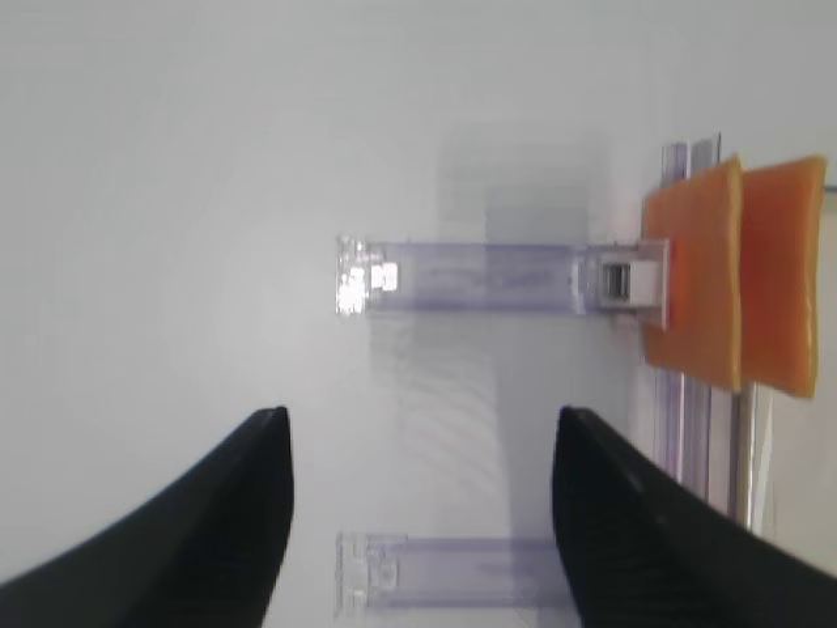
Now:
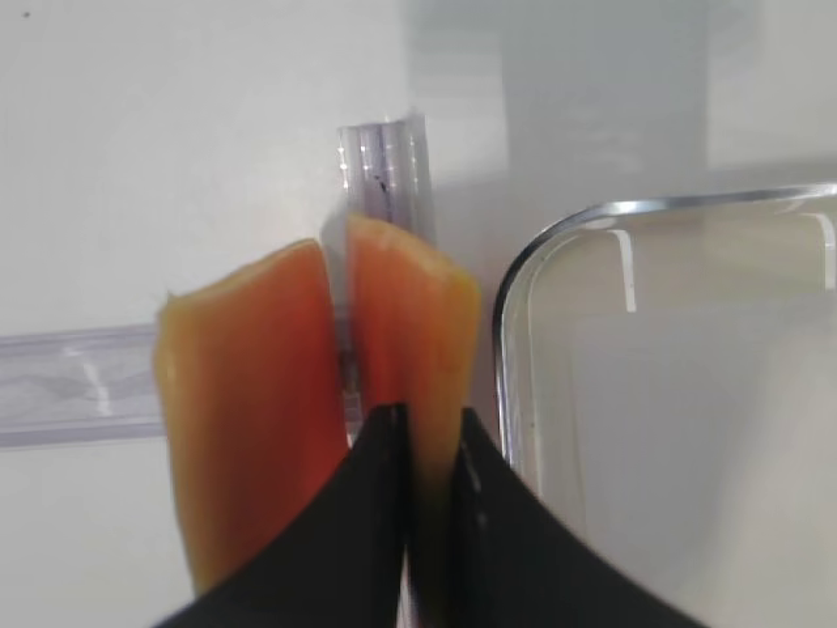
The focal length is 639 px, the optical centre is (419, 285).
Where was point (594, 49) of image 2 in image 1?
[795, 126]
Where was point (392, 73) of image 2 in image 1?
[695, 125]
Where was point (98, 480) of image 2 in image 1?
[482, 340]
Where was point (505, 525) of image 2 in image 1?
on the gripper
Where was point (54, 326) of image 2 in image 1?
[482, 241]
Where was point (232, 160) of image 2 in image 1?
[603, 159]
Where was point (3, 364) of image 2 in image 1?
[445, 261]
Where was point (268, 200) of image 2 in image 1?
[618, 183]
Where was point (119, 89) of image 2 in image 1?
[552, 117]
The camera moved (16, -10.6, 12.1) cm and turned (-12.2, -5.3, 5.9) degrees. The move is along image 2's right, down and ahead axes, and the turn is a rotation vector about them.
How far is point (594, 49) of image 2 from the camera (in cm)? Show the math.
Same point in image 1: (795, 126)
Lens distortion: small
Without the rotation = (795, 126) rotated by (12.2, 5.3, -5.9) degrees = (890, -94)
Shift in x = 890 - 594 = 296 px
Pixels from centre = 890 - 419 = 471 px
Depth = (focal length * move right - pixels from centre * move ahead) / shift = (639 * 16 - 471 * 12.1) / 296 = (10224 - 5699.1) / 296 = 4524.9 / 296 = 15.3 cm
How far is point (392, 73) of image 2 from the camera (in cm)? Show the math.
Same point in image 1: (695, 125)
Lens distortion: small
Without the rotation = (695, 125) rotated by (12.2, 5.3, -5.9) degrees = (769, -78)
Shift in x = 769 - 392 = 377 px
Pixels from centre = 769 - 419 = 350 px
Depth = (focal length * move right - pixels from centre * move ahead) / shift = (639 * 16 - 350 * 12.1) / 377 = (10224 - 4235) / 377 = 5989 / 377 = 15.9 cm
